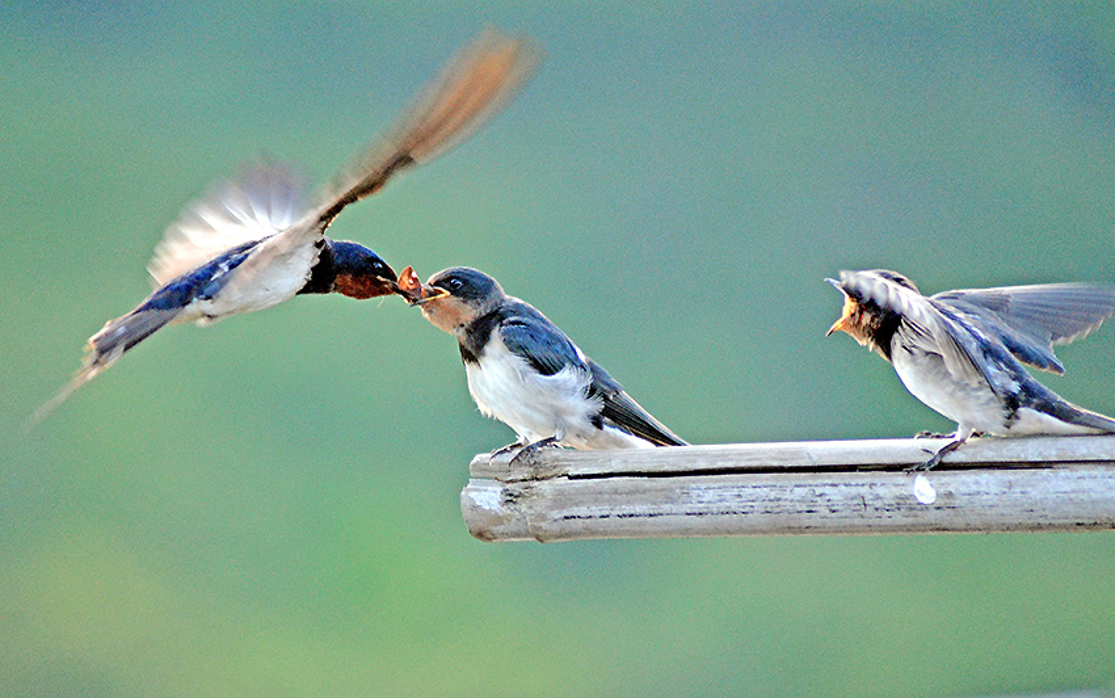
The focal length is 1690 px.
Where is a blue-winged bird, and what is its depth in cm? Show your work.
Location: (531, 369)
Opposite edges: (405, 269), (684, 445)
Apparent span = √((684 - 405)² + (445 - 269)²) = 330 px
Physical span ≈ 14.2 cm
Depth = focal length × physical span / apparent span = 1690 × 14.2 / 330 = 72.7 cm
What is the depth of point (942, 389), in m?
0.668
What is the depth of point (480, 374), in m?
0.728
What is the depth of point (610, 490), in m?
0.658
